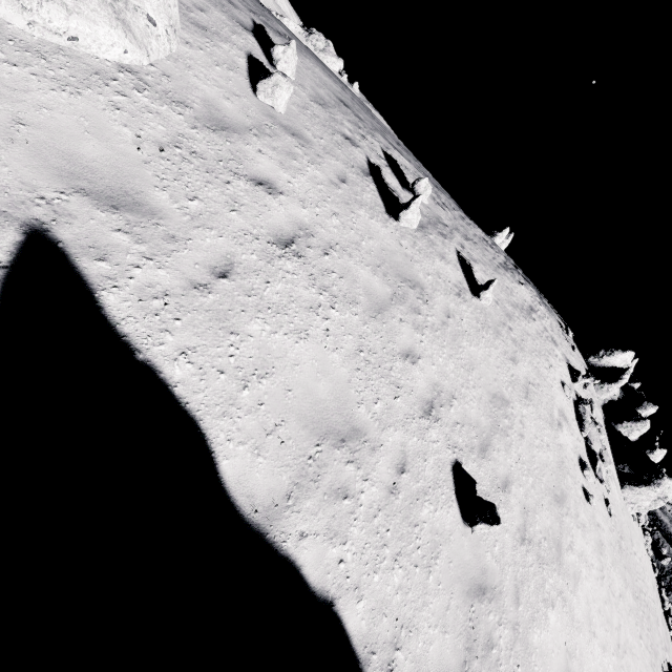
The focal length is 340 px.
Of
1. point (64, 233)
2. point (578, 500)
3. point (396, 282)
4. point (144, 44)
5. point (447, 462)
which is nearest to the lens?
point (64, 233)

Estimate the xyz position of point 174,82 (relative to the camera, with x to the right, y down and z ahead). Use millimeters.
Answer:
(-2516, -3959, 5246)

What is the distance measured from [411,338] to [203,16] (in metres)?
7.50

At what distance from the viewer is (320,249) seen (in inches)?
239

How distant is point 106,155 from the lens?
403 centimetres

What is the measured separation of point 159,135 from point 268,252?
2.11 metres

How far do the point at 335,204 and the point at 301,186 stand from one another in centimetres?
85

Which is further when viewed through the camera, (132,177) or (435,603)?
(435,603)

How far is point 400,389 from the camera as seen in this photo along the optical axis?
620cm

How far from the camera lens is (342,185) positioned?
7426mm

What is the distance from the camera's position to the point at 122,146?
166 inches

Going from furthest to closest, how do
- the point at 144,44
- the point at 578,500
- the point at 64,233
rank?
1. the point at 578,500
2. the point at 144,44
3. the point at 64,233

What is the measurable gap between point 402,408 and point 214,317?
364 cm

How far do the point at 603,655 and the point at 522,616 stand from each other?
5.13 metres

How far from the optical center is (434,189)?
12.9 metres

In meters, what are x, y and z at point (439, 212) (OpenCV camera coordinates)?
(3.52, -4.20, 11.43)

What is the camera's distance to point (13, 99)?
3.57 meters

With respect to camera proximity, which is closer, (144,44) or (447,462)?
(144,44)

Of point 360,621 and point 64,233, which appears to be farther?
point 360,621

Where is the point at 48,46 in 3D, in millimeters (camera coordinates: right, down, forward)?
(-3479, -3504, 4070)

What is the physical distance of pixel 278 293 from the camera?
16.5ft

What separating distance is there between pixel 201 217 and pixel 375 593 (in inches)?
219

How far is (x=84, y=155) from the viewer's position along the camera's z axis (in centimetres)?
385
